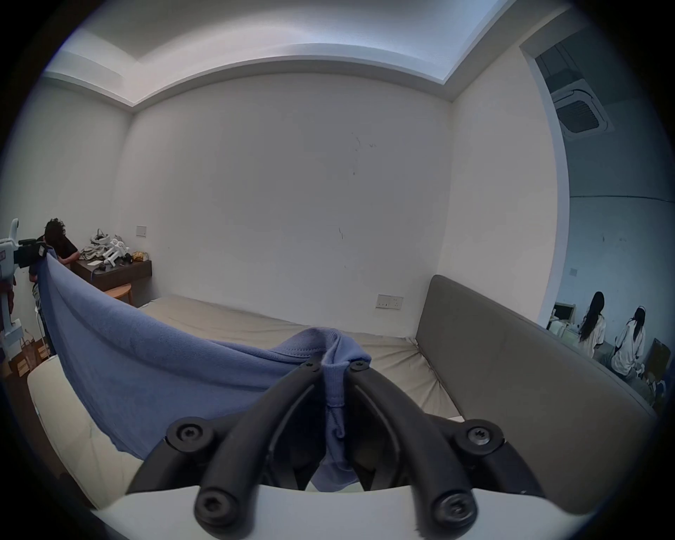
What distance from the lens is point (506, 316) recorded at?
549 millimetres

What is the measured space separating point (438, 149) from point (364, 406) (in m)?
1.544

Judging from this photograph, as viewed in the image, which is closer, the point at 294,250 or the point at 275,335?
the point at 275,335

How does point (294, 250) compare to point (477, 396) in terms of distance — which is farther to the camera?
point (294, 250)

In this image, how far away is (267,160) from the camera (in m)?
1.143

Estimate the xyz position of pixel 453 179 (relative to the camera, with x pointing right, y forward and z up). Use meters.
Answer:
(0.793, 1.124, 0.619)

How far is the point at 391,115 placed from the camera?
1.078 m

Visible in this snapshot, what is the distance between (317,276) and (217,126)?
4.607ft

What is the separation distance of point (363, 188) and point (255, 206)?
2.343 ft

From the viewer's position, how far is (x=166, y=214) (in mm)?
1197

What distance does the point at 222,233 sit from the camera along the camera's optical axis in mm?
1231

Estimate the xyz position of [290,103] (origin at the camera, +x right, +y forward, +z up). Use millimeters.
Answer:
(-331, 1063, 1177)

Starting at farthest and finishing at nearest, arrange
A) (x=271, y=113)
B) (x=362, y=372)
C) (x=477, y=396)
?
(x=271, y=113)
(x=477, y=396)
(x=362, y=372)

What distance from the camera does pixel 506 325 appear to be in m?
0.536

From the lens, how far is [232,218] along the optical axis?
3.975 feet

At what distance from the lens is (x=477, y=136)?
0.817 m

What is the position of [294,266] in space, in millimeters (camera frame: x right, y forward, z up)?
(-283, 1272, 26)

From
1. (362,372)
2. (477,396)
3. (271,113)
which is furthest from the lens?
(271,113)

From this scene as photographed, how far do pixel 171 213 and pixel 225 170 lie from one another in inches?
23.88

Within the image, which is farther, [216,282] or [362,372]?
[216,282]

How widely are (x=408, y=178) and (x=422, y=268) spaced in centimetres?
60.3

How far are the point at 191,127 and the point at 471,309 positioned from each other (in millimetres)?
2300

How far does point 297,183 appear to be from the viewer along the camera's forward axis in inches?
46.26
